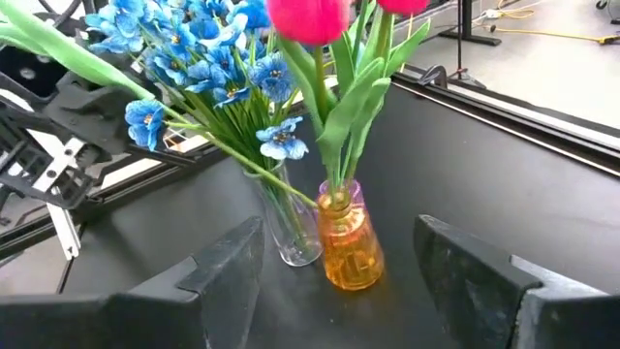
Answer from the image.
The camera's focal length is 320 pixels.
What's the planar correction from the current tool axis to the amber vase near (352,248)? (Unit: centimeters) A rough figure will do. Right by 3 centimeters, down by 12 centimeters
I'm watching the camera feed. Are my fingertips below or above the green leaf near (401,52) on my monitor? Below
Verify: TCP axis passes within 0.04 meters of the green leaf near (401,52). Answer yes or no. No
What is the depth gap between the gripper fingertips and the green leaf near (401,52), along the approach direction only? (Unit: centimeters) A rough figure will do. 15 centimeters
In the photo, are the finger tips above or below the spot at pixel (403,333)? Above
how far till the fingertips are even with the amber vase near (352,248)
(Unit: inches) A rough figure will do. 7 inches
